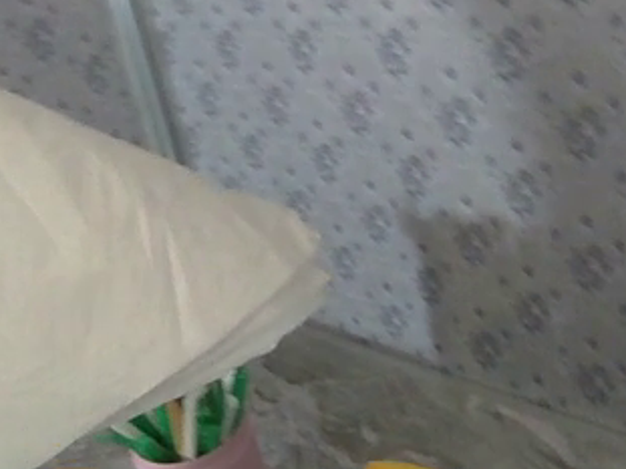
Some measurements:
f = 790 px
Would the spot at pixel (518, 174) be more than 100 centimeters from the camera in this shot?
No.

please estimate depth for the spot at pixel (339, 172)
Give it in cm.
87.3

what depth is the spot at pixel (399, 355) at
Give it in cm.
93.5

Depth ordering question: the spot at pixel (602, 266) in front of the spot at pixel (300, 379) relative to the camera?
Yes.

